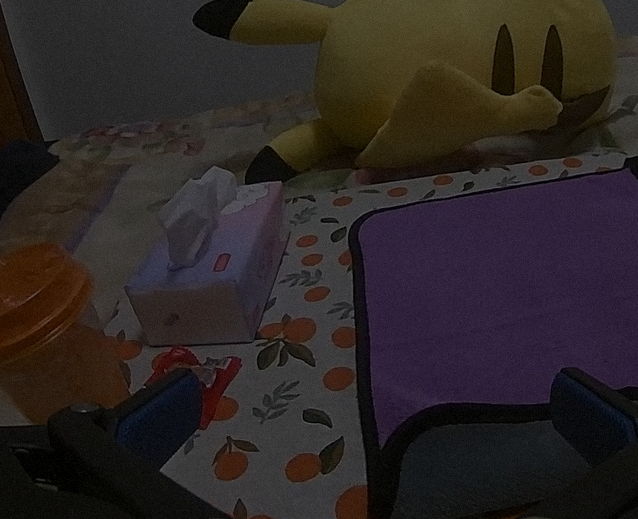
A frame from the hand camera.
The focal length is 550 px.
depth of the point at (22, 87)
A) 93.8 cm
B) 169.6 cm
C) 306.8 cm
B)
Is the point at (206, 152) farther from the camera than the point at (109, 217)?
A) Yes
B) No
A)
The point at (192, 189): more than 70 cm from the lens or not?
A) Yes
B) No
B)
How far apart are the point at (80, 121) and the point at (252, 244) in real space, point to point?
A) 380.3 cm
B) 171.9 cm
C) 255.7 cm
B)
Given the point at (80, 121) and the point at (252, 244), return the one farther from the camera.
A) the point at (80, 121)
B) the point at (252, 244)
A)
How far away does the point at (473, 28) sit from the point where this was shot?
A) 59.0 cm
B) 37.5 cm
A)
